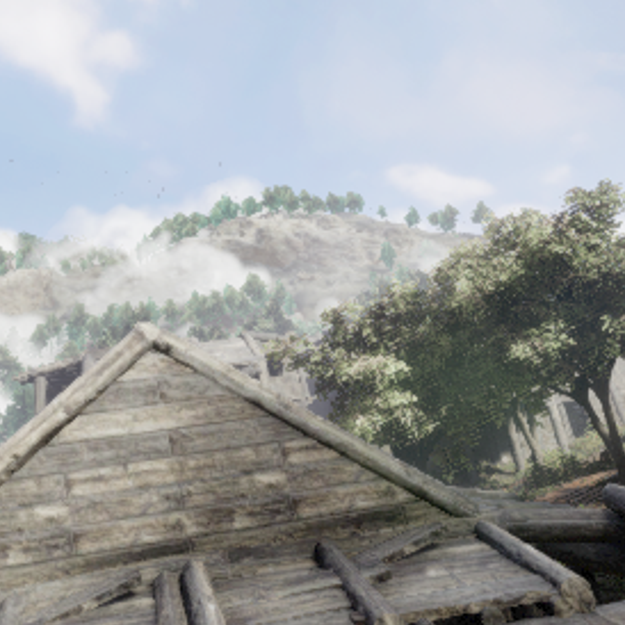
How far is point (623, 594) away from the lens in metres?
15.9

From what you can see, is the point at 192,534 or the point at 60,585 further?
the point at 192,534

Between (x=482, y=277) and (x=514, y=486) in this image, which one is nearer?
(x=482, y=277)

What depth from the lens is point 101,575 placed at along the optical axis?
391 inches

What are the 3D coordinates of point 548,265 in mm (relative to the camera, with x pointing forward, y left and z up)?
(21199, -6446, 1468)

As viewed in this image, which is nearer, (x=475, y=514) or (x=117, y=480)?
(x=117, y=480)

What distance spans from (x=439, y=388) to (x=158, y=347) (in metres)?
13.9

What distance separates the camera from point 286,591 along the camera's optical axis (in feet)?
31.1

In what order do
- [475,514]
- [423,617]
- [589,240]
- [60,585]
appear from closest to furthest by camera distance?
[423,617]
[60,585]
[475,514]
[589,240]

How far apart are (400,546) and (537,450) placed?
914 inches

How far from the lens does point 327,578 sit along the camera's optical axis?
9739 millimetres

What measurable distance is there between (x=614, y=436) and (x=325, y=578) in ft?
50.4

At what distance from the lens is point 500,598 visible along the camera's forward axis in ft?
30.0

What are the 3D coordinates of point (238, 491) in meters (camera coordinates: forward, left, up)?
(10.76, 1.10, -2.38)

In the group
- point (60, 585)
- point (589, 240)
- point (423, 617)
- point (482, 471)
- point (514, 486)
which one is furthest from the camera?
point (482, 471)

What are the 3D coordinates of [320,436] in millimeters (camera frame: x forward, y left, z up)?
(11061, -46, -1677)

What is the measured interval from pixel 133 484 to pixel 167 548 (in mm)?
934

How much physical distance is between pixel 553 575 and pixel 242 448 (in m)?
4.11

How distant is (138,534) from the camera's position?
10.4 m

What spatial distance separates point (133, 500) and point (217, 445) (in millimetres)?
1340

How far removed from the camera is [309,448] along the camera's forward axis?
1105 cm

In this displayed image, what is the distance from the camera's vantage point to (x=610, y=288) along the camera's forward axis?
22823 mm

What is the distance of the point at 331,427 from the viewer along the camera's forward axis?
440 inches
